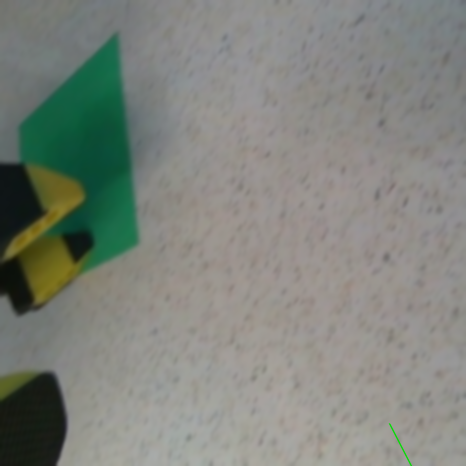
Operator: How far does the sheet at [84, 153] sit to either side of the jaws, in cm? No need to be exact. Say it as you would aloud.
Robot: Left: nineteen centimetres
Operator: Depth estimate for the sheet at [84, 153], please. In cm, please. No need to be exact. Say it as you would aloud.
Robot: Forty-six centimetres
